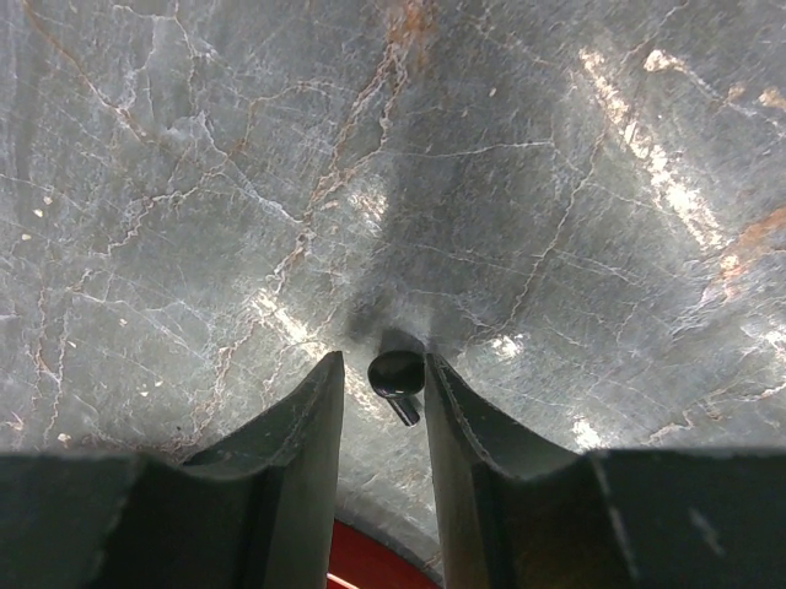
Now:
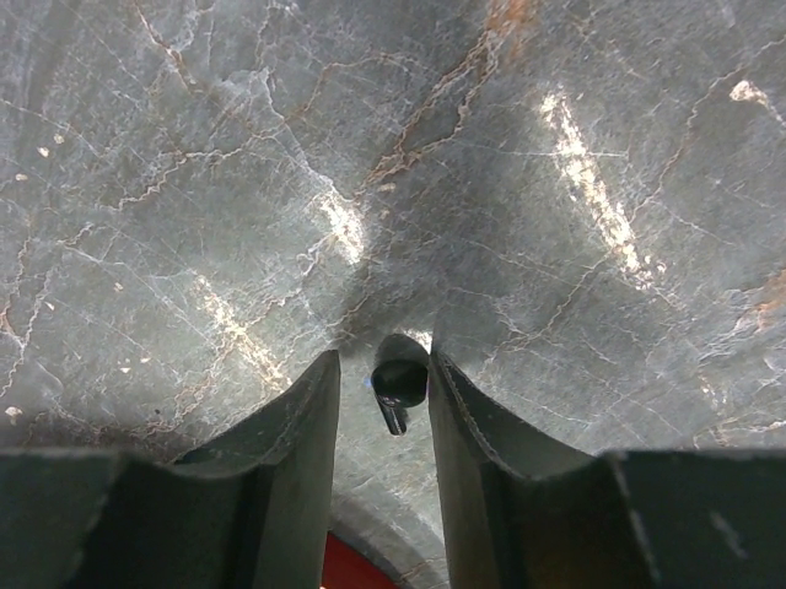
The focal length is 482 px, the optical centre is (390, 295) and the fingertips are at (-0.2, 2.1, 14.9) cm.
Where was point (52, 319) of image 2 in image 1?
[76, 356]
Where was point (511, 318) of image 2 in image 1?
[473, 313]
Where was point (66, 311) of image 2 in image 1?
[86, 347]
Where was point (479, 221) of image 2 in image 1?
[422, 225]
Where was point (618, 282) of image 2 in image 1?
[571, 267]
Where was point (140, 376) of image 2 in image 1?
[158, 398]
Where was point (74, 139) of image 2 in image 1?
[59, 198]
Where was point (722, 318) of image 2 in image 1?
[687, 290]
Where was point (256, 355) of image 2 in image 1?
[250, 370]
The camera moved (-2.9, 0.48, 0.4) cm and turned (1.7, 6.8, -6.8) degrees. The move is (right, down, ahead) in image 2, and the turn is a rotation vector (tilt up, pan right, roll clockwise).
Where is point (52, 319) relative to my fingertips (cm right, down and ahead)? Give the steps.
Same point in image 1: (76, 356)
Lens distortion: small
Without the rotation = (76, 356) rotated by (-1.7, -6.8, 6.8) degrees = (-21, 332)
Disparity in x = -21 - 52 = -73 px
Pixels from centre = -21 - 390 = -411 px
Depth = (focal length · move right - pixels from centre · move ahead) / disparity = (482 · (-2.9) - (-411) · 0.4) / (-73) = (-1397.8 - (-164.4)) / (-73) = -1233.4 / (-73) = 16.9 cm
Right of the camera ≈ -12.0 cm
Down from the camera ≈ 0.9 cm
Offset = (right, down, depth) - fingertips = (-12.0, 0.9, 16.9) - (-0.2, 2.1, 14.9) = (-11.8, -1.2, 2.0) cm
Between the fingers? no
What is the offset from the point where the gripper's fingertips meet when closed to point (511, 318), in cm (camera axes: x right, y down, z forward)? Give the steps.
Same point in image 1: (473, 313)
Lens distortion: small
Without the rotation = (473, 313) rotated by (-1.7, -6.8, 6.8) degrees = (412, 333)
Disparity in x = 412 - 511 = -99 px
Pixels from centre = 412 - 390 = 22 px
Depth = (focal length · move right - pixels from centre · move ahead) / disparity = (482 · (-2.9) - 22 · 0.4) / (-99) = (-1397.8 - 8.8) / (-99) = -1406.6 / (-99) = 14.2 cm
Right of the camera = (x - centre x) · depth / focal length = (511 - 390) · 14.2 / 482 = 3.6 cm
Down from the camera = (y - centre y) · depth / focal length = (318 - 295) · 14.2 / 482 = 0.7 cm
Offset = (right, down, depth) - fingertips = (3.6, 0.7, 14.2) - (-0.2, 2.1, 14.9) = (3.8, -1.4, -0.7) cm
Between the fingers? maybe
